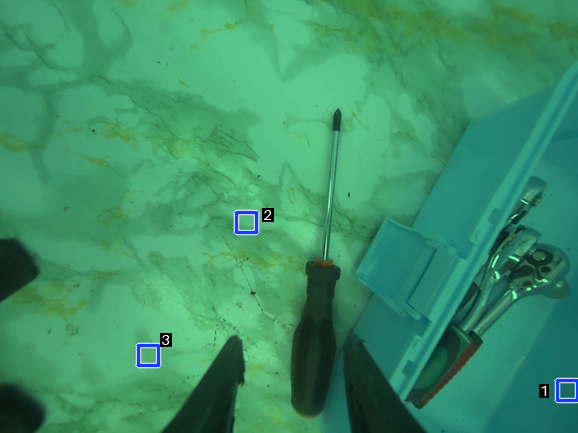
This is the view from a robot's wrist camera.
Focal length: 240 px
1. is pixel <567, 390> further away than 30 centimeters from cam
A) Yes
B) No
B)
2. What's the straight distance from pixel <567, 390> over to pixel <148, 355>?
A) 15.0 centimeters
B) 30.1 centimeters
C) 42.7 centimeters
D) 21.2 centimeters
B)
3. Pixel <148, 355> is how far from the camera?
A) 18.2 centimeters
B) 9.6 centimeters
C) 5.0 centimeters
A)
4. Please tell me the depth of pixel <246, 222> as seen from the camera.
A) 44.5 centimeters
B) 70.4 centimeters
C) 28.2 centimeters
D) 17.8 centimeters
D)
